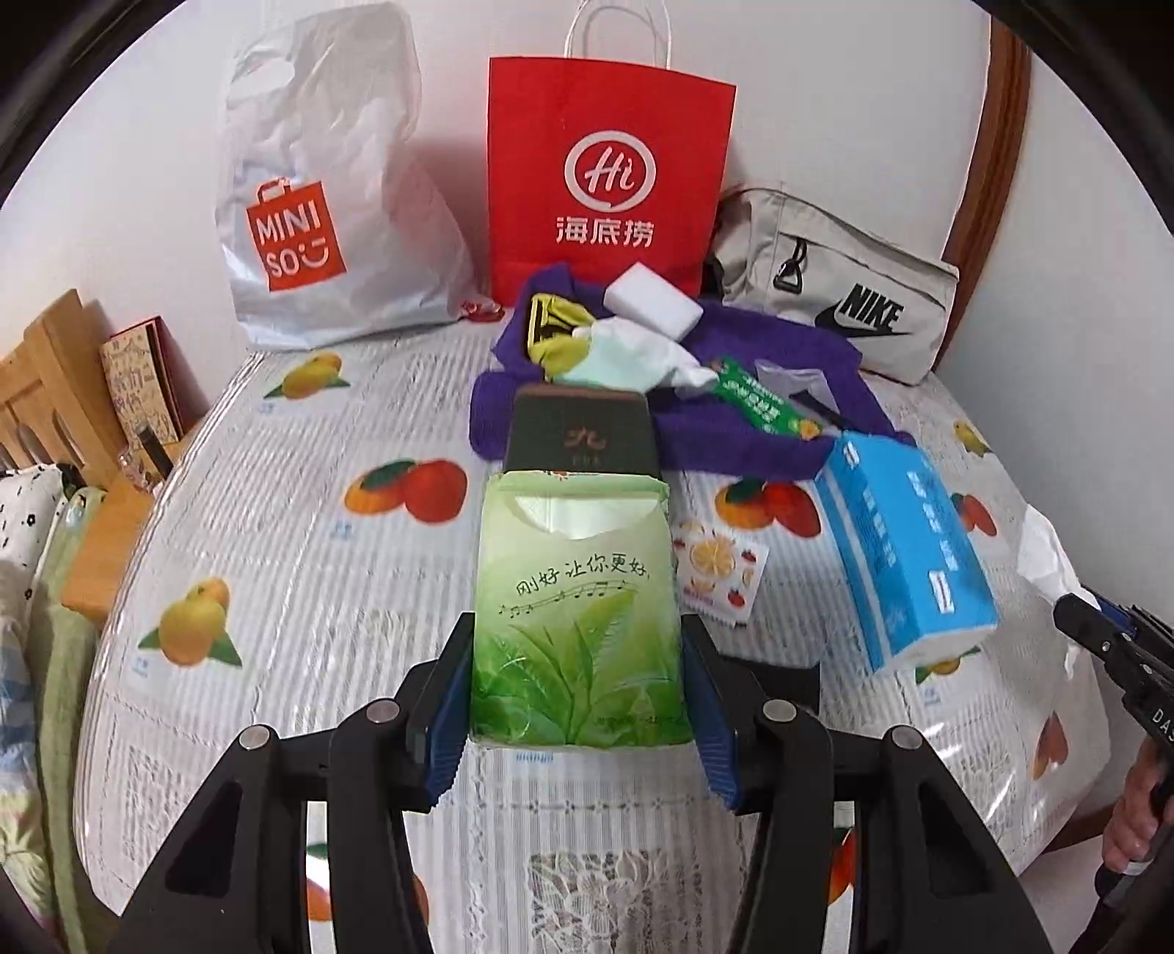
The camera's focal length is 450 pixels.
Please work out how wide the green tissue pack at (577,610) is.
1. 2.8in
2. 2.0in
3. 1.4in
2

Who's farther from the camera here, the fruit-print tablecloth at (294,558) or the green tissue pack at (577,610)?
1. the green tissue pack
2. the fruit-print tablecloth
2

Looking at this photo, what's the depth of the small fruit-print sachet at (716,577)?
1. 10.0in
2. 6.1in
1

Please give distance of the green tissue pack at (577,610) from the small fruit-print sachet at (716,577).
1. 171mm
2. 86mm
1

